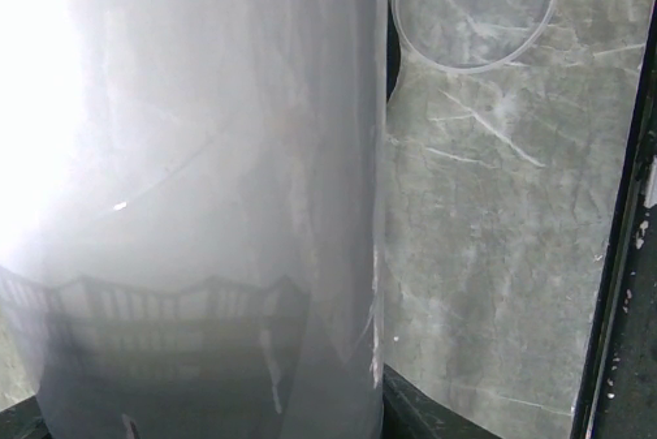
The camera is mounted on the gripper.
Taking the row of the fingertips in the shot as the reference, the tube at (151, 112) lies above it.
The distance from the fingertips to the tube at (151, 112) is 10 cm.
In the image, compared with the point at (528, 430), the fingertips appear higher.
